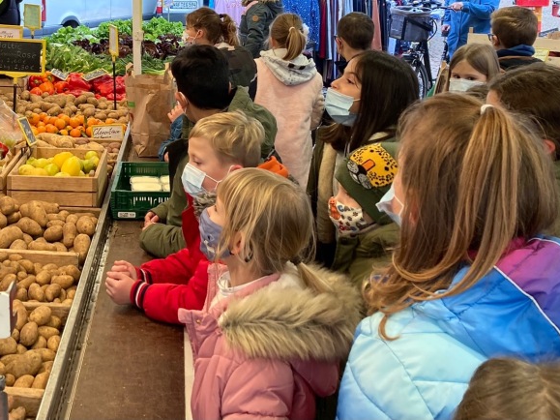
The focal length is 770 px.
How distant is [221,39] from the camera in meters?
5.98

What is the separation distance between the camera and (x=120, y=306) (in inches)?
108

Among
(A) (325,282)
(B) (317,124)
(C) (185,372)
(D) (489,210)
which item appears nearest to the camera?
(D) (489,210)

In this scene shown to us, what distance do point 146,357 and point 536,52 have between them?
4950mm

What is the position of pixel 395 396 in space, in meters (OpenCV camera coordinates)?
(0.21, 0.33, 1.39)

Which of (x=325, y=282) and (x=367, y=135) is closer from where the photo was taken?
(x=325, y=282)

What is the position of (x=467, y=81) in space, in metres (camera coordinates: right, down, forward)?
(1.04, -0.71, 4.33)

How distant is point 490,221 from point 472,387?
41 cm

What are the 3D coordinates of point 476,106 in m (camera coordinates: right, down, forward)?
(0.40, -0.21, 1.60)

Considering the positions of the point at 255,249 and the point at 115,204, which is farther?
the point at 115,204

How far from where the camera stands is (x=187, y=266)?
2779 mm

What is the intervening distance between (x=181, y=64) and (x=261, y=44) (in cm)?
490

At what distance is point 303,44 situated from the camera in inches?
202

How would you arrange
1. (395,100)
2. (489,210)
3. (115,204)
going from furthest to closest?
(115,204) > (395,100) > (489,210)

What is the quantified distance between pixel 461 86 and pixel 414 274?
3.03 m

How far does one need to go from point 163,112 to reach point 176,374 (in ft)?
9.03

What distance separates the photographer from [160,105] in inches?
189

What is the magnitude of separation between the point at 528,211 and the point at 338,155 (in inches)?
70.9

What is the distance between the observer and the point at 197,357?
1.94m

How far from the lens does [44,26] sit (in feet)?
42.4

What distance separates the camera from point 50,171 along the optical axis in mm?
3981

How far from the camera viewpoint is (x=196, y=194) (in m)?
2.66

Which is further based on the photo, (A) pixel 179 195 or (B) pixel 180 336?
(A) pixel 179 195
